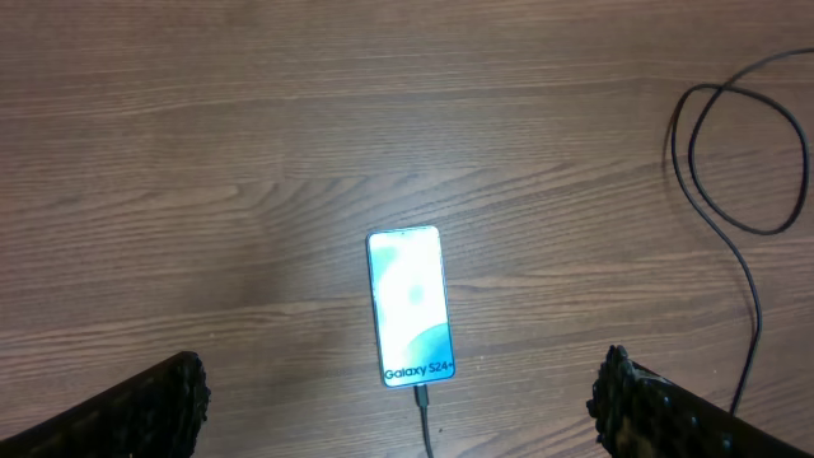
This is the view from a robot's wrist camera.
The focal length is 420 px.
(1) From end to end, how long is the phone? (in millimeters) No need to be exact.
Solution: Approximately 156 millimeters.
(2) Can you tell whether the phone is broader than 30 millimeters?
Solution: Yes.
